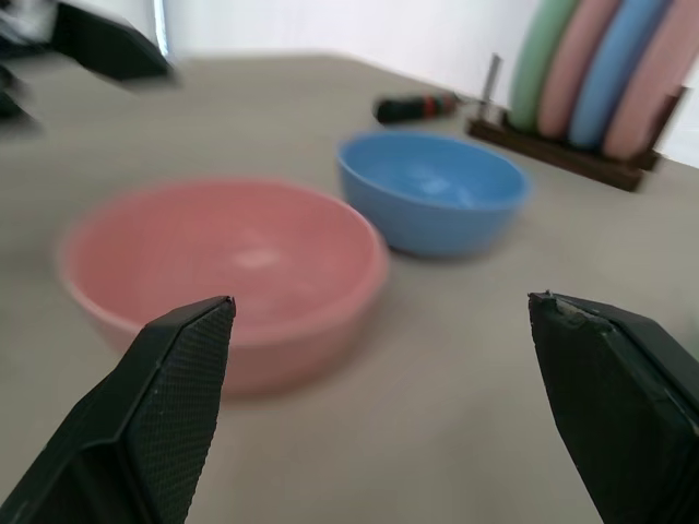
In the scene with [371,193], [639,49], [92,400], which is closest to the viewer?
[92,400]

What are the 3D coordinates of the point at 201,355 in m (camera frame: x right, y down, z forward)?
(-0.027, 0.018, 0.082)

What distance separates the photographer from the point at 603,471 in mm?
71

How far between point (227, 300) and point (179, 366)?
0.102 ft

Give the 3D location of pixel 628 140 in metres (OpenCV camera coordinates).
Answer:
(0.294, -0.126, 0.440)

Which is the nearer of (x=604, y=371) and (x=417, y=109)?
(x=604, y=371)

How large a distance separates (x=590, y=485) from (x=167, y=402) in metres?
0.074

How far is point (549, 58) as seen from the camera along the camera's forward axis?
0.451 metres

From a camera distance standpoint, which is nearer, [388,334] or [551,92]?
[388,334]

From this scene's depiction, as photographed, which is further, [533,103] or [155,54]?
[533,103]

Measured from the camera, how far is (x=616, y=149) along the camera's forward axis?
45.5 cm

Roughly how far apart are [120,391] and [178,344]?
0.012 m

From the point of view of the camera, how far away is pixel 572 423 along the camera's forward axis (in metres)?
0.080

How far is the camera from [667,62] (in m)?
0.384

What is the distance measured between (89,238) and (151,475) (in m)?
0.164

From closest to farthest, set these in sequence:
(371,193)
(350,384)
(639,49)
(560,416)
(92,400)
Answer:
(92,400), (560,416), (350,384), (371,193), (639,49)

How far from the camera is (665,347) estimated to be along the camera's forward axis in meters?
0.067

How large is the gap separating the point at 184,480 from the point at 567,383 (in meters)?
0.072

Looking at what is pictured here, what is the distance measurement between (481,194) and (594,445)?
29.7 cm

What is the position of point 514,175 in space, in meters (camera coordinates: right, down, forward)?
(0.132, -0.067, 0.331)

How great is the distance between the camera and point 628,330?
7.1cm

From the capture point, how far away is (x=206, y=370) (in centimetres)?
8.5

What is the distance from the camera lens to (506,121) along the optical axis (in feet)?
1.765
